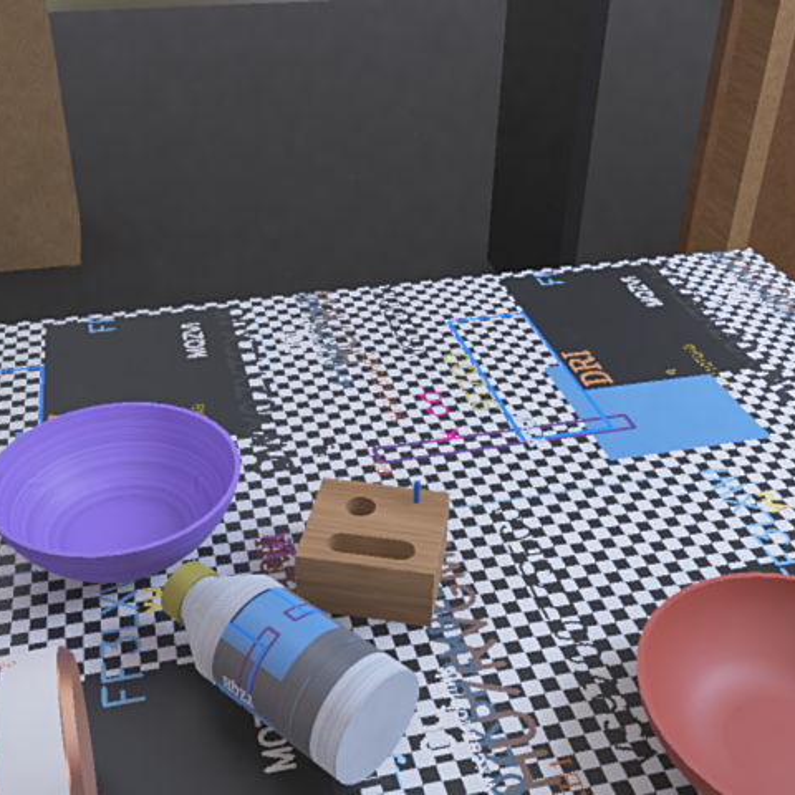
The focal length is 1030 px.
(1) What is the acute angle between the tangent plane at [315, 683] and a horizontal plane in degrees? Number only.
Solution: 33
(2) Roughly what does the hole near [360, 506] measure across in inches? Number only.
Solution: 0.7
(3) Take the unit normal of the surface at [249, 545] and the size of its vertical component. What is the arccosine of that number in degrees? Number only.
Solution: 0
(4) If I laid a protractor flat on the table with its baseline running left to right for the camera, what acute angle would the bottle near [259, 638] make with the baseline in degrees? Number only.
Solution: 40
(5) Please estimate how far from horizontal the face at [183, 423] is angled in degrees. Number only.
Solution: 72
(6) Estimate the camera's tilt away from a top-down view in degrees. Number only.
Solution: 57
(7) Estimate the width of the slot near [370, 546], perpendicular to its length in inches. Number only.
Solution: 0.6
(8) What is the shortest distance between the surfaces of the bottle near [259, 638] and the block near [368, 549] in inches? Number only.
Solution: 0.8
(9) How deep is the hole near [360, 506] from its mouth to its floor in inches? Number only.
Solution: 0.5
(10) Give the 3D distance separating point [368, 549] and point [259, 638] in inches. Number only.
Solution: 4.0
